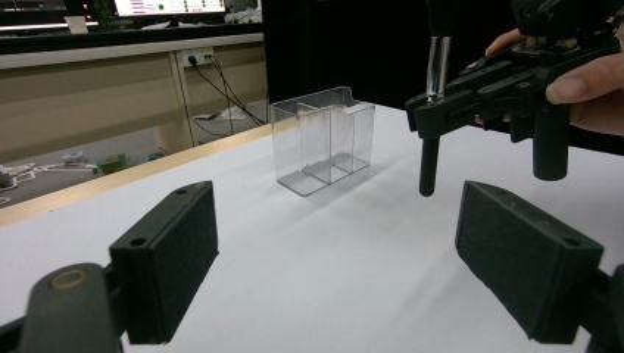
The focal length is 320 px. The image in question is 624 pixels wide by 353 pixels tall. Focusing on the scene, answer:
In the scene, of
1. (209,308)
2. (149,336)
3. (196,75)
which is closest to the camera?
(149,336)

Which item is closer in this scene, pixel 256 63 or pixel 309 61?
pixel 309 61

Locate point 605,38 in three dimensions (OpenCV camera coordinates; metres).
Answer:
(0.189, -0.089, 0.205)

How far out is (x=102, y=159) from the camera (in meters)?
1.78

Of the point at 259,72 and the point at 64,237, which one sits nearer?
the point at 64,237

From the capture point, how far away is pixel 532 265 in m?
0.07

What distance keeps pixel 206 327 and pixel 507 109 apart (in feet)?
0.85

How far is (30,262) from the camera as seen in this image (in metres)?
0.29

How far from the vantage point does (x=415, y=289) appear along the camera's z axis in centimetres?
25.7

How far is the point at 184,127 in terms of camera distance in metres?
1.59

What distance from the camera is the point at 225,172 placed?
0.44 metres

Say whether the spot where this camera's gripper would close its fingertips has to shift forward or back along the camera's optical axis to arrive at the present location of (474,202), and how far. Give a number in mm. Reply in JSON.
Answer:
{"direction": "back", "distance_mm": 22}

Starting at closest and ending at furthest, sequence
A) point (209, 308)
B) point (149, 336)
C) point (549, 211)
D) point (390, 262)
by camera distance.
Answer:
point (149, 336) → point (209, 308) → point (390, 262) → point (549, 211)

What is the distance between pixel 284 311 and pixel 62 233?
10.15 inches

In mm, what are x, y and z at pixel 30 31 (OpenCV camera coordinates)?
(-1137, -585, 1282)

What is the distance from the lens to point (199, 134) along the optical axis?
166.7 centimetres

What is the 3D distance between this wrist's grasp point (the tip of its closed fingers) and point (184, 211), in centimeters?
5.3

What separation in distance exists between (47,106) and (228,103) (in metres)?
0.73

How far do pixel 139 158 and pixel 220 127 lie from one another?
537 millimetres

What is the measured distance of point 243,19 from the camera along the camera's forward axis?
164.5 centimetres

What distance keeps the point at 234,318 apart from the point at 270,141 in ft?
1.10

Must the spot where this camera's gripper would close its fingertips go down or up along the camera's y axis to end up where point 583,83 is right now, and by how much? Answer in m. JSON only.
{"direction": "up", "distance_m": 0.064}

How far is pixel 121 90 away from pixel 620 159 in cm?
157.3

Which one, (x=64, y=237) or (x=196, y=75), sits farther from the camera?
(x=196, y=75)

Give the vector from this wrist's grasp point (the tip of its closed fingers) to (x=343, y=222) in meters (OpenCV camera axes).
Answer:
(0.023, 0.041, 0.222)

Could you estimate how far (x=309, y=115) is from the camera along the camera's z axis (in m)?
0.33

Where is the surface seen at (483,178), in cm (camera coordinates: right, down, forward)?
(22.2, 0.3, 41.3)
